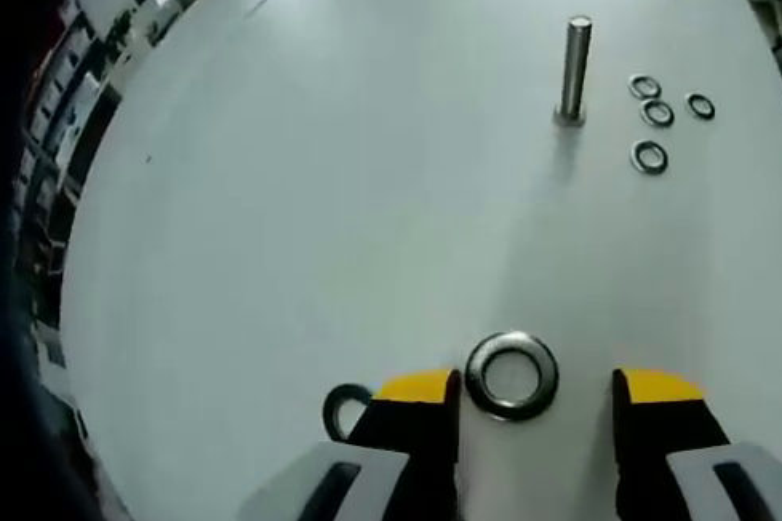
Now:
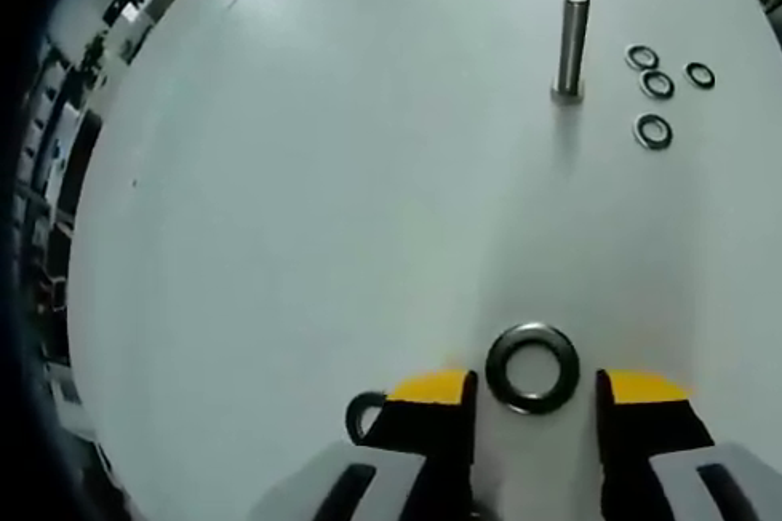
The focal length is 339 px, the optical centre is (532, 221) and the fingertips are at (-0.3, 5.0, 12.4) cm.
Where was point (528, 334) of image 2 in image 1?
[508, 342]
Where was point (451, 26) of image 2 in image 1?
[466, 45]
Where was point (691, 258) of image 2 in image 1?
[681, 281]
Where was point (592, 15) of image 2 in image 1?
[594, 40]
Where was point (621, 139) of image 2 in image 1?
[618, 163]
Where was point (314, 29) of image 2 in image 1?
[334, 37]
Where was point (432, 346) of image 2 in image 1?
[419, 346]
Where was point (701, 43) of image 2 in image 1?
[703, 76]
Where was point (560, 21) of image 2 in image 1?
[564, 45]
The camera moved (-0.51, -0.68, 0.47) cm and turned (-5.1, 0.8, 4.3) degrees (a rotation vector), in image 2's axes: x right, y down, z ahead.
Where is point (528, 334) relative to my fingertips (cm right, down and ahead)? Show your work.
Same point in image 1: (508, 342)
Lens distortion: too large to triangulate
Depth ~ 13.1 cm
Right of the camera = (x - centre x) * depth / focal length = (528 - 532) * 13.1 / 339 = -0.2 cm
Down from the camera = (y - centre y) * depth / focal length = (334 - 221) * 13.1 / 339 = 4.4 cm
Offset = (right, down, depth) - fingertips = (-0.2, 4.4, 13.1) - (-0.3, 5.0, 12.4) = (0.1, -0.6, 0.7) cm
Would closing now pinch that exact spot? maybe
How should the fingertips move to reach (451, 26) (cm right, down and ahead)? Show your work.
Same point in image 1: (466, 45)
Lens distortion: too large to triangulate
Depth ~ 18.0 cm
Right of the camera ~ -5.0 cm
Down from the camera ~ -12.0 cm
Offset = (right, down, depth) - fingertips = (-5.0, -12.0, 18.0) - (-0.3, 5.0, 12.4) = (-4.7, -17.0, 5.6) cm
Would closing now pinch that exact spot? no
